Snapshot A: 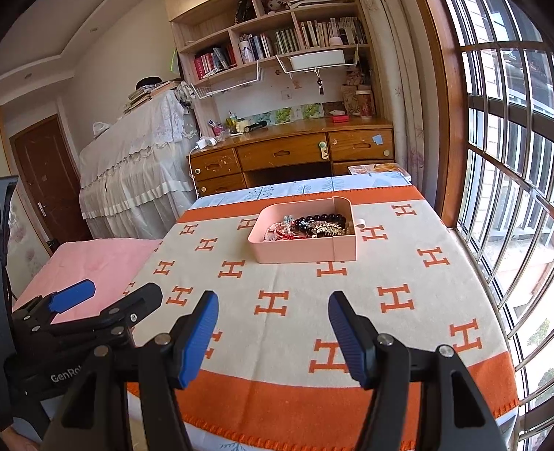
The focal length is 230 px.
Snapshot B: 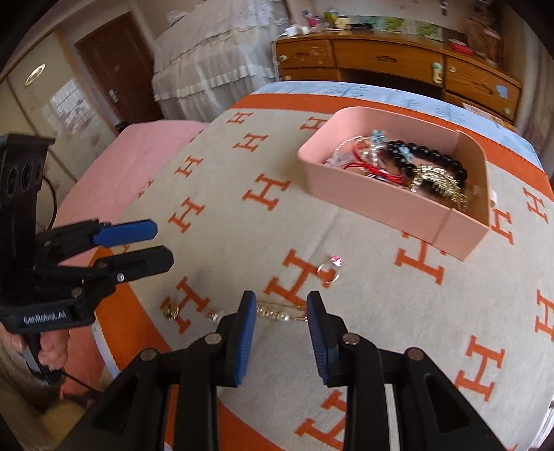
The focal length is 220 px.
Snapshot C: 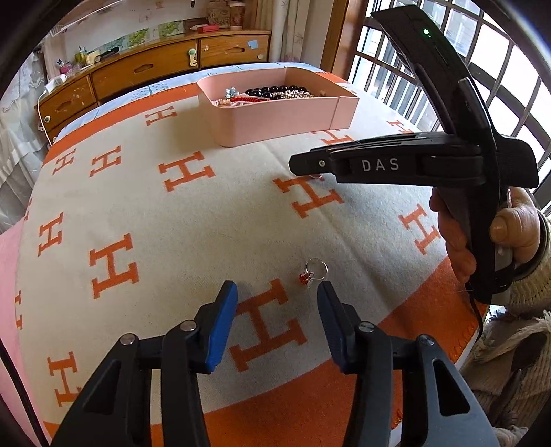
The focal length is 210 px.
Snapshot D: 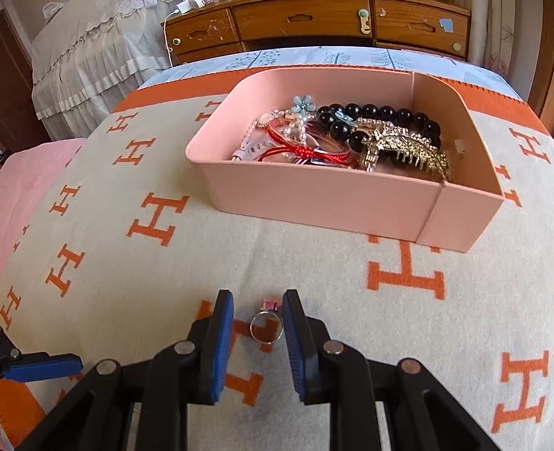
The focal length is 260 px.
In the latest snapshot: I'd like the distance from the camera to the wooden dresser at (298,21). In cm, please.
70.1 centimetres from the camera.
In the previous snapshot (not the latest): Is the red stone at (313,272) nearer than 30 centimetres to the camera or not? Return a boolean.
true
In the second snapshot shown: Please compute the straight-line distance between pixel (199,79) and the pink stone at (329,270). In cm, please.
Straight line: 163.3 centimetres.
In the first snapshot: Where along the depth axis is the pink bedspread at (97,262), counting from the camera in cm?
I'd say 82.0 centimetres.
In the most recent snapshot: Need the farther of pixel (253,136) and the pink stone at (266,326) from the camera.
Probably pixel (253,136).
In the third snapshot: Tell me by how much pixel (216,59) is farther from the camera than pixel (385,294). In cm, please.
by 55.6 centimetres
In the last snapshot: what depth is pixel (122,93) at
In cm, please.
103.9 centimetres from the camera.
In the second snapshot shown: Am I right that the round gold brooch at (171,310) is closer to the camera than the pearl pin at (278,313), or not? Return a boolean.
false
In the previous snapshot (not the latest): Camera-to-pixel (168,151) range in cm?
Looks like 19.4 centimetres.
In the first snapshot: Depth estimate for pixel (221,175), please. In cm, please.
128.9 centimetres, roughly.
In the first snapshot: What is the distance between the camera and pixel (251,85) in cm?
Depth: 140.5 centimetres.
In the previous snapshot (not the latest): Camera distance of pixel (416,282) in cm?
It's about 14.2 centimetres away.
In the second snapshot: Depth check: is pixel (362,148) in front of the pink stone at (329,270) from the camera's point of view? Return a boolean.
false
